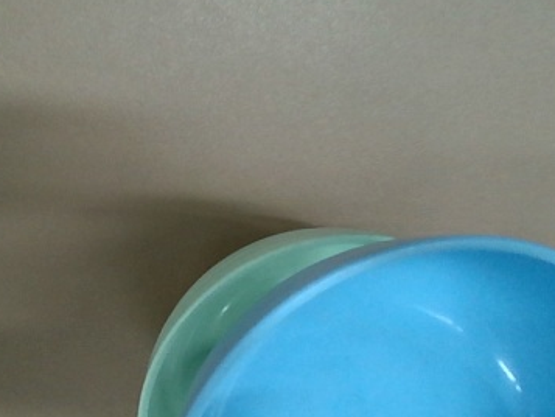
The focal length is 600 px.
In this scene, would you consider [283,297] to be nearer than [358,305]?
Yes

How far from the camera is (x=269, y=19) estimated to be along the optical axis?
21.5 centimetres

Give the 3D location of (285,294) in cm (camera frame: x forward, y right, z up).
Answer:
(13.7, 0.2, -2.0)

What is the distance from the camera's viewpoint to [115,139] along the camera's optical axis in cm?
21.1

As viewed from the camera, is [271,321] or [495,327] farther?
[495,327]

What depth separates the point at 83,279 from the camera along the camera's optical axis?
0.222 m

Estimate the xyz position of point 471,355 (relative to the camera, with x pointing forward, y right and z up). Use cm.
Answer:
(19.0, 6.0, -4.6)

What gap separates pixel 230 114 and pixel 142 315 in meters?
0.085

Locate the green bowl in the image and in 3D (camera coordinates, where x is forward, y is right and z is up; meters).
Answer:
[205, 321], at (0.189, -0.023, -0.036)

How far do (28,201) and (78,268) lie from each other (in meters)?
0.031

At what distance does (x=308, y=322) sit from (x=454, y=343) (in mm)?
48

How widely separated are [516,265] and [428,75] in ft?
0.318

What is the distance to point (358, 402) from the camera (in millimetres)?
188

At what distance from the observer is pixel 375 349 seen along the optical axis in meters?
0.186

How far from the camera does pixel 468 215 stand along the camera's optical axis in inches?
10.31

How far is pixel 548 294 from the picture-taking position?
0.170 metres

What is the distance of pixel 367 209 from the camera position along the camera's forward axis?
0.247 meters

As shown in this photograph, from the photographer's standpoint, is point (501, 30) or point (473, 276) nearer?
point (473, 276)
